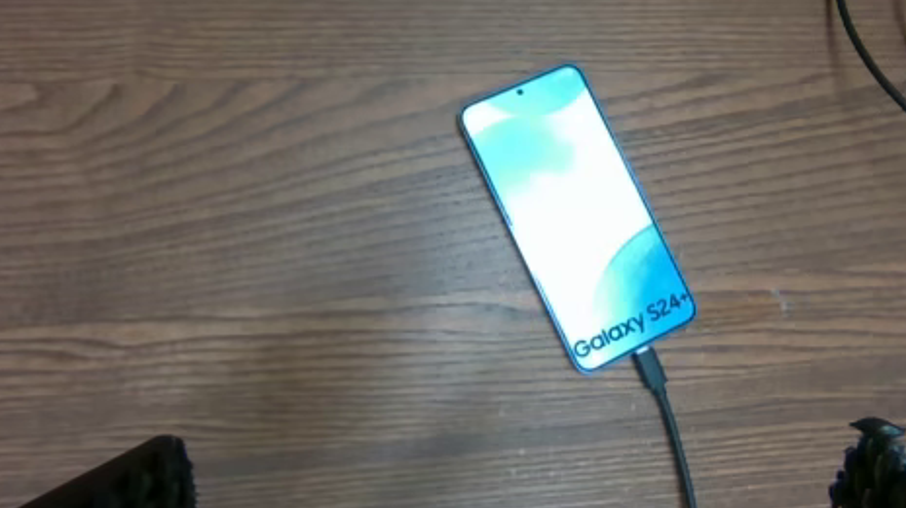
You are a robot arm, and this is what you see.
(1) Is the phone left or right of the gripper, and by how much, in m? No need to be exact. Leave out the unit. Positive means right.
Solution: 0.03
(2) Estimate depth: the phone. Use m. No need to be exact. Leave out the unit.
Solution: 0.34
